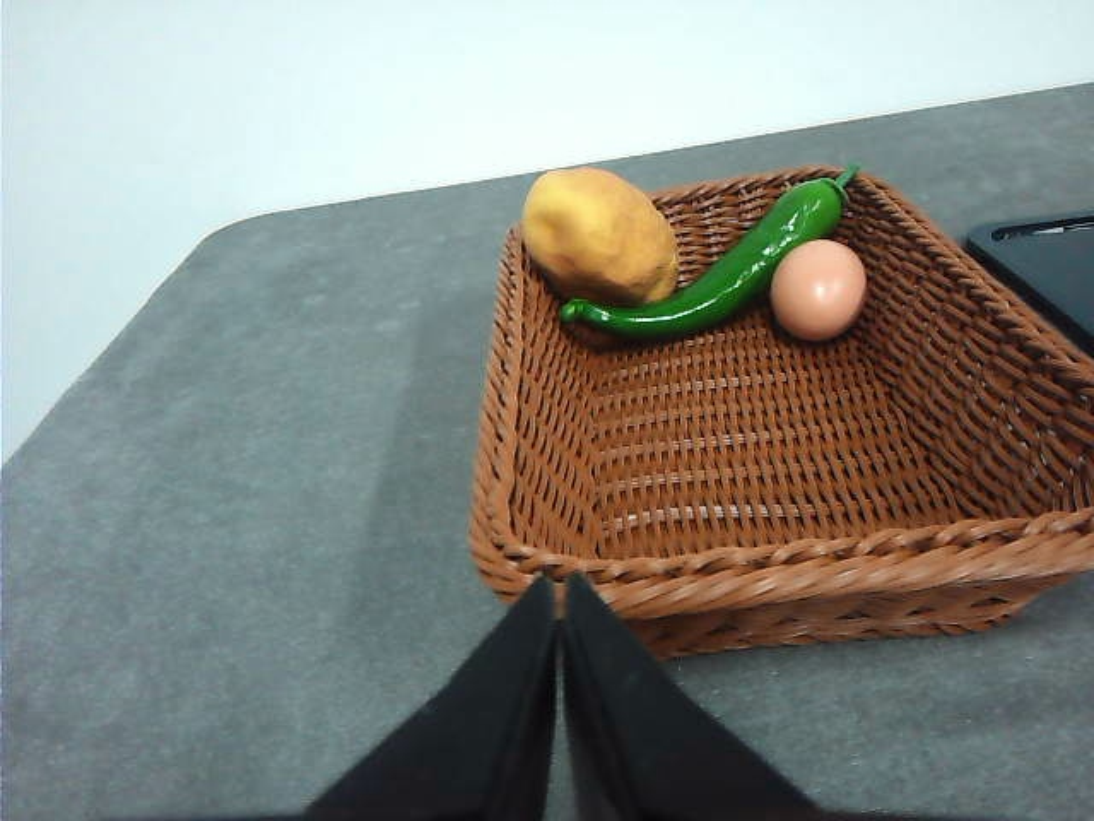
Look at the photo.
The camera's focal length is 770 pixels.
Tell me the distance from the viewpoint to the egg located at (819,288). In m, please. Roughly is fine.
0.35 meters
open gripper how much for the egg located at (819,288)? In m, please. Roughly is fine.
0.04 meters
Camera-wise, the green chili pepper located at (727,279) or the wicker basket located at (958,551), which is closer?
The wicker basket
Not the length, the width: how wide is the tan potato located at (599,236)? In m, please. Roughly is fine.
0.08 meters
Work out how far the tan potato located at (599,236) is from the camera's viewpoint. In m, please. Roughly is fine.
0.35 meters
